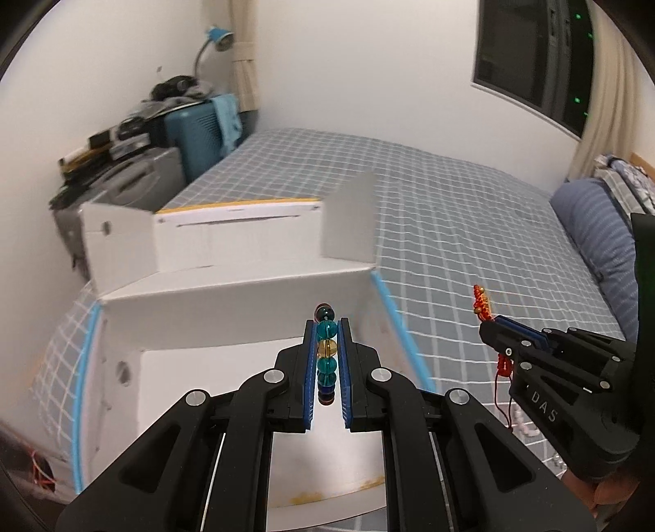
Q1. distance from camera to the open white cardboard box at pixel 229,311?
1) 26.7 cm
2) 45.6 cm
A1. 1

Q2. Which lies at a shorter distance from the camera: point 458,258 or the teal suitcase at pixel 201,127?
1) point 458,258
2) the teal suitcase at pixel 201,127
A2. 1

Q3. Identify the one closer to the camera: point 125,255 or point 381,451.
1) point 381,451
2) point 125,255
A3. 1

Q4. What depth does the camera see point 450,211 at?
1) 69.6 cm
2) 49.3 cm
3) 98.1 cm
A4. 1

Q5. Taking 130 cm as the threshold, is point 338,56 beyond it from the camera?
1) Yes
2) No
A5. 2

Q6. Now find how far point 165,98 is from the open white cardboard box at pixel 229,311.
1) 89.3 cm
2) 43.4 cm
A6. 1

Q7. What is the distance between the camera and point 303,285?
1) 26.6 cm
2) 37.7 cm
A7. 1

